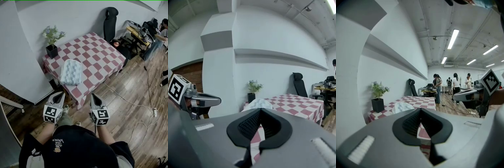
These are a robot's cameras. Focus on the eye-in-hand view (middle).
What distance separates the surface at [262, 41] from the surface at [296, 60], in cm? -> 96 cm or so.
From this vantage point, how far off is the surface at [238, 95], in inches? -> About 31 in from the camera.
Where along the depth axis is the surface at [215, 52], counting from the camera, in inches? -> Somewhere near 22 in.
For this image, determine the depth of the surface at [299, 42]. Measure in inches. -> 31 in, roughly.
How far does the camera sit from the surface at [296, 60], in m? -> Depth: 0.95 m.
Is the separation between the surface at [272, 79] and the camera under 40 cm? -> no
